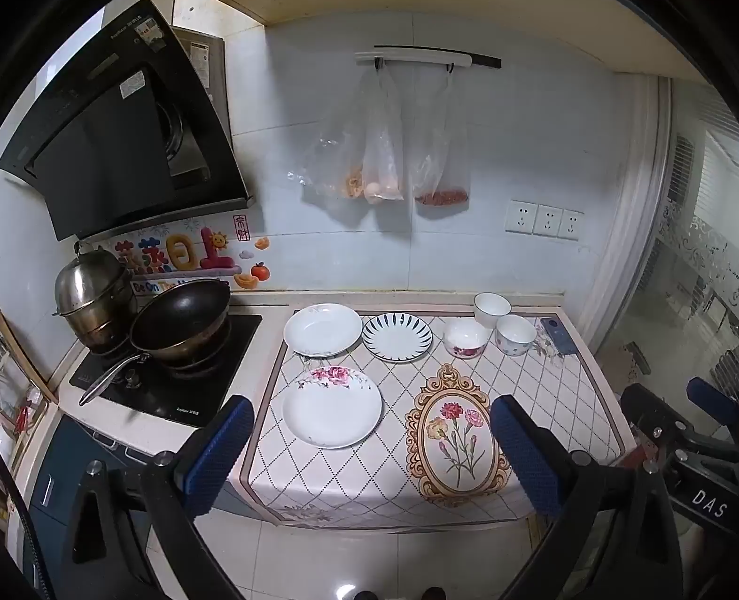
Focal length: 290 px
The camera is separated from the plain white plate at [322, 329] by 0.778 metres.
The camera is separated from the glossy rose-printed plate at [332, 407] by 0.569 metres.
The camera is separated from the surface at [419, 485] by 0.422 metres.
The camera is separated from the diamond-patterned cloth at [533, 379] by 0.601 metres.
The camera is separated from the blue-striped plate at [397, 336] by 0.750 metres.
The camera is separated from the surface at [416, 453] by 0.478 metres.
